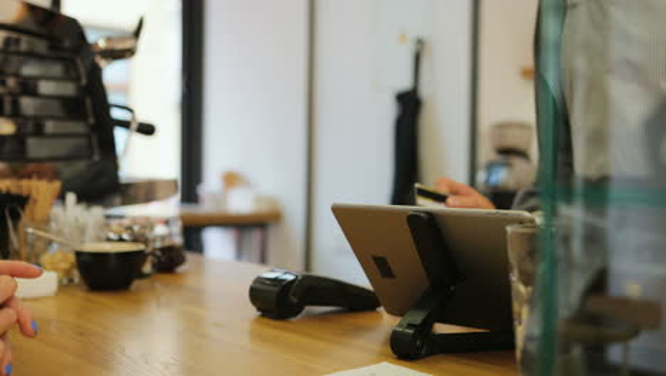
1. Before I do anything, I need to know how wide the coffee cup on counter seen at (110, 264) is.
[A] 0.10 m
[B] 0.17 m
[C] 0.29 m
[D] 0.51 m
A
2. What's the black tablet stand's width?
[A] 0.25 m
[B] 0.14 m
B
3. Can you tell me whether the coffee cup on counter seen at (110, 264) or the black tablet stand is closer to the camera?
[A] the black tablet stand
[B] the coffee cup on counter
A
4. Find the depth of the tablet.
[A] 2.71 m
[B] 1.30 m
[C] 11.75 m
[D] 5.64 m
B
